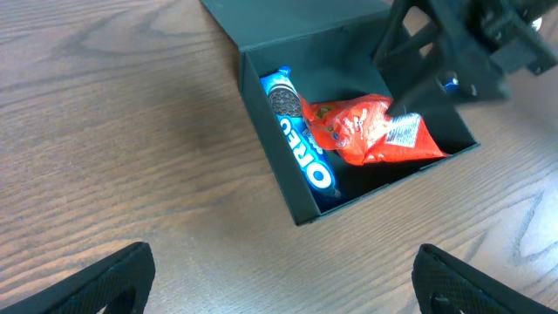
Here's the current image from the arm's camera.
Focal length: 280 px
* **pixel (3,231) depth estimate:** 272 mm
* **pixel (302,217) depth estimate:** 283 mm
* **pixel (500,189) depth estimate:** 375 mm
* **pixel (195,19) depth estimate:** 383 mm
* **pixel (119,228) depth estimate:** 289 mm
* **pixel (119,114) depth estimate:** 325 mm
